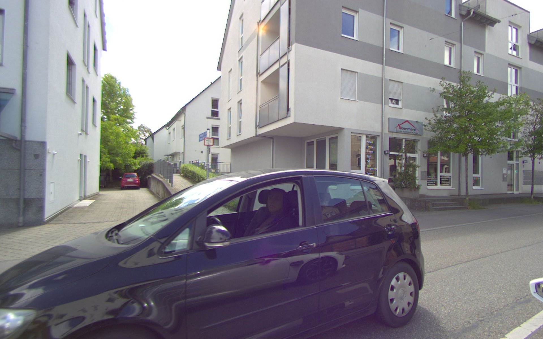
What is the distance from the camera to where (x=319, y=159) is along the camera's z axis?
17474 millimetres

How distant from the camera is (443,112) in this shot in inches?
660

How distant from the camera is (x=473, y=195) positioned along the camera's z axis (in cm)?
1562

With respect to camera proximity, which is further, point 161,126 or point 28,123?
point 161,126

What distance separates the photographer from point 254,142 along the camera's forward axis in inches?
738

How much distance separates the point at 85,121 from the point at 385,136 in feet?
52.7

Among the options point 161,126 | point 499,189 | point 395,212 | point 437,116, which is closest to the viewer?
point 395,212

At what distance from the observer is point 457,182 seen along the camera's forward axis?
16.9 meters

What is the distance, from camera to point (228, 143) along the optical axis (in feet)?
71.5

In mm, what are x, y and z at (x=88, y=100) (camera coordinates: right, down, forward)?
(-10542, -3924, 15900)

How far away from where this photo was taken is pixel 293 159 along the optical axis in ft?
54.5

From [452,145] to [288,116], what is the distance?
27.9 feet

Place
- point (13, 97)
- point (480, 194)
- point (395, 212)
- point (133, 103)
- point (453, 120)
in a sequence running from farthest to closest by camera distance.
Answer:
point (133, 103), point (480, 194), point (453, 120), point (13, 97), point (395, 212)

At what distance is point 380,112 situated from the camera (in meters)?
14.4

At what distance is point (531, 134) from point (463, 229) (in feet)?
45.1

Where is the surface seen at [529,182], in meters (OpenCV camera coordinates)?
(19.06, 0.76, 20.70)

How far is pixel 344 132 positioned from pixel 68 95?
11.8 metres

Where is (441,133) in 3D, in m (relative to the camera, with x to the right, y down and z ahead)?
(8.45, -1.84, 14.02)

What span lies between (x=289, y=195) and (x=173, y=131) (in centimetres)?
3125

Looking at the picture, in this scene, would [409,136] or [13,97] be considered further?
[409,136]

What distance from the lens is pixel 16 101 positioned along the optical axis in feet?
26.4

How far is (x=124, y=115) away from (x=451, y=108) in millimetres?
35721
